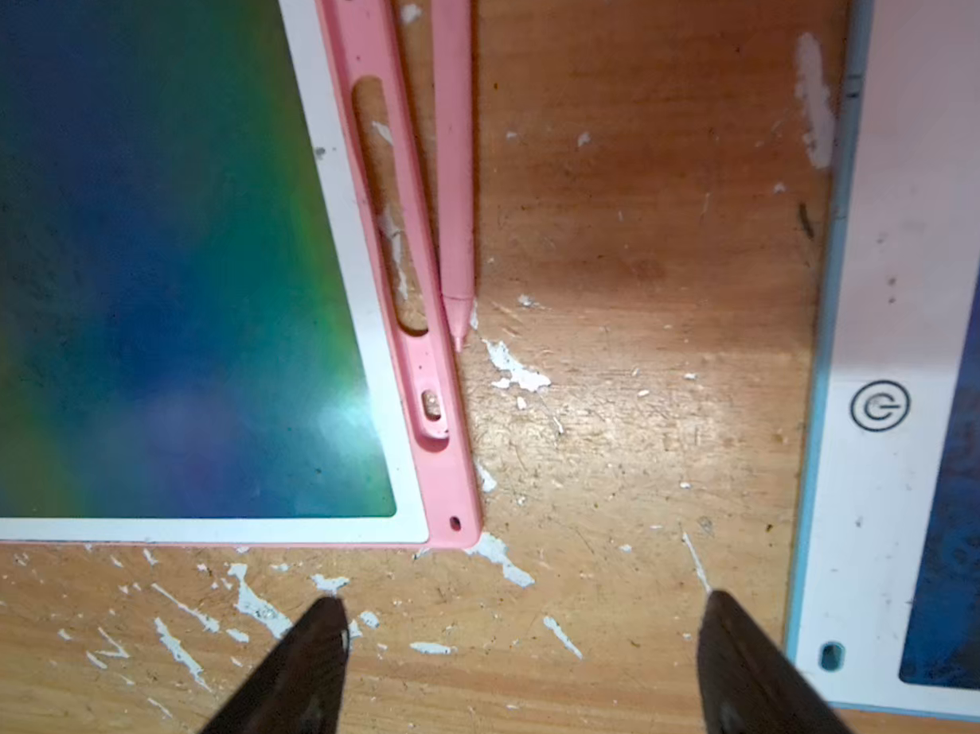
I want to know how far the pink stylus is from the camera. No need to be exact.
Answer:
13cm
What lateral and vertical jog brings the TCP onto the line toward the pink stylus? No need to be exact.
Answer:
2cm left, then 5cm up
